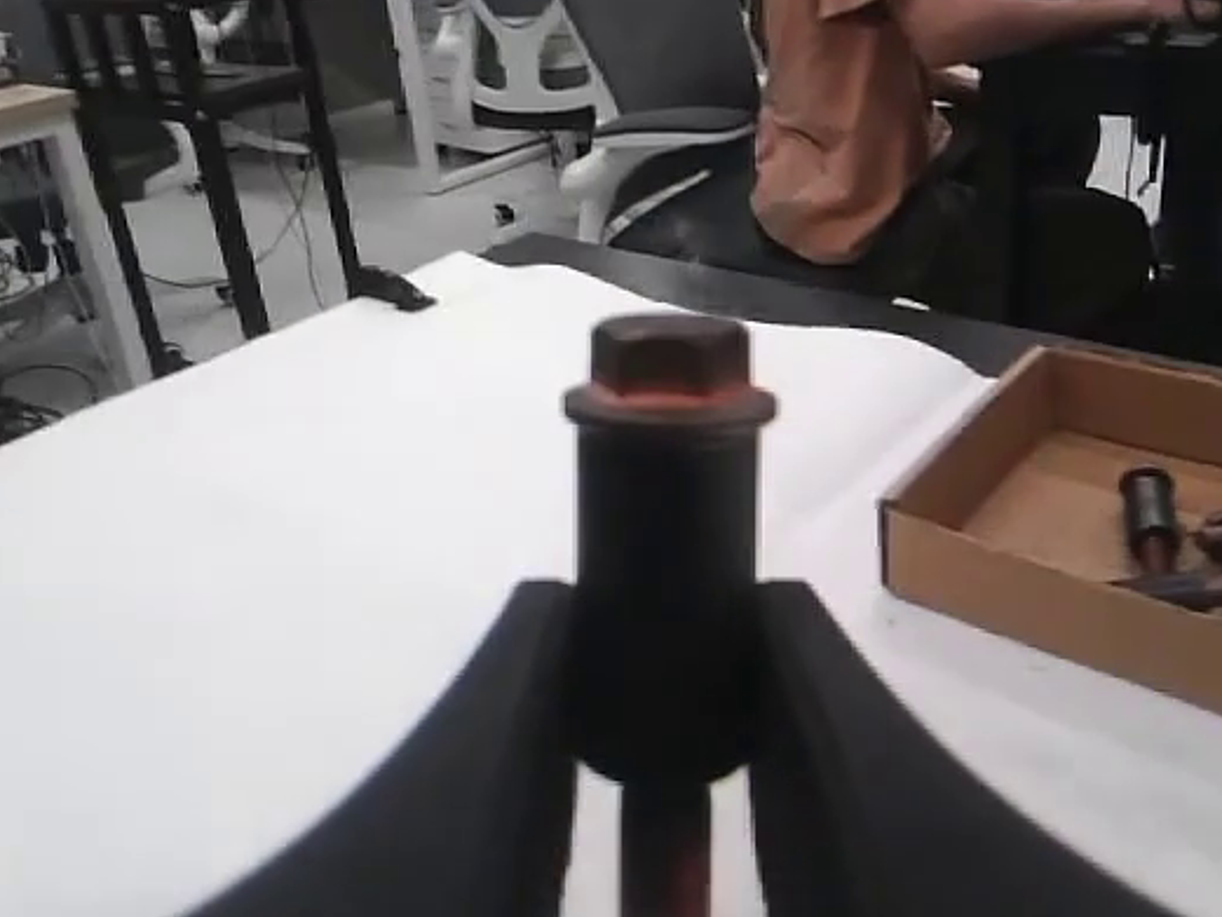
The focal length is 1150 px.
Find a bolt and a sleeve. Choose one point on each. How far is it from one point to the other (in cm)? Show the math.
Bolt: at (667, 371), depth ≈ 11.0 cm
Sleeve: at (662, 585), depth ≈ 10.6 cm
Difference in the image plane ≈ 2.0 cm
Depth difference = 11.0 - 10.6 = 0.4 cm
Total distance = √(difference in the image plane² + depth difference²) = √(2.0² + 0.4²) = 2.0 cm
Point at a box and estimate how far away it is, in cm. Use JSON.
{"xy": [1084, 622], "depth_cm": 38.0}
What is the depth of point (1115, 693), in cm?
37.5
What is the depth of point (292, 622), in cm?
45.2
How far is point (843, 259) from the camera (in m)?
1.56
